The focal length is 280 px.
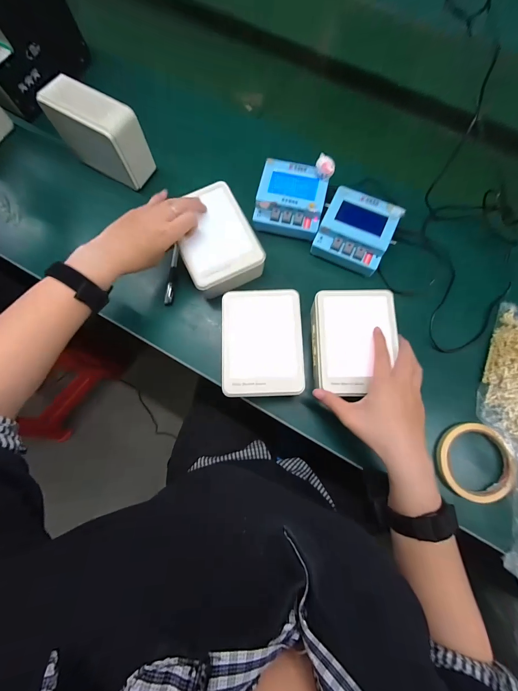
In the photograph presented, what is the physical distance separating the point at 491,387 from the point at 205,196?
0.476 metres

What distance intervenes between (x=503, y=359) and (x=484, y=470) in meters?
0.150

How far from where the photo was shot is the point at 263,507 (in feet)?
0.942

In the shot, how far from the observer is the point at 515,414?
14.28 inches

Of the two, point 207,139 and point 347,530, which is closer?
point 347,530

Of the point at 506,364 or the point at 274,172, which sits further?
the point at 274,172

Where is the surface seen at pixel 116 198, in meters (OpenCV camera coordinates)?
(-0.267, -0.276, 0.534)

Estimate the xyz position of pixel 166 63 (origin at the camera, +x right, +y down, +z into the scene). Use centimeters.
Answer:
(-17.4, -53.2, 53.6)

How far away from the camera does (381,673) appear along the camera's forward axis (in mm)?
211

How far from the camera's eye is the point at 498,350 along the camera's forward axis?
1.295ft

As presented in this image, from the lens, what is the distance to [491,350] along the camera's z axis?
1.320 ft

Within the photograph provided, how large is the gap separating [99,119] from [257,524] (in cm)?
55.0

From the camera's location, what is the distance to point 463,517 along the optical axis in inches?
16.25

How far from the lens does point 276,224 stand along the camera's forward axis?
43.6 cm

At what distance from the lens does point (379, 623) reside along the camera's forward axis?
0.228m

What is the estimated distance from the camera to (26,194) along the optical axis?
0.499 m

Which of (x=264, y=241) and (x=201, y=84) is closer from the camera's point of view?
(x=264, y=241)

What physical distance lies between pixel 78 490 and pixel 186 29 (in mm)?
1342

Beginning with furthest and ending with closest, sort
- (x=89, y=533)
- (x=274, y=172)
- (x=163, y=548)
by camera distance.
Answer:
1. (x=274, y=172)
2. (x=163, y=548)
3. (x=89, y=533)

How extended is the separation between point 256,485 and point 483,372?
13.75 inches

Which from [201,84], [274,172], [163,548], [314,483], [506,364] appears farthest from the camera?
[201,84]

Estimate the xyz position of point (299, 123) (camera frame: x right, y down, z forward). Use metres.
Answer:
(0.086, -0.473, 0.606)

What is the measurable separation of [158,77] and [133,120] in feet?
0.774
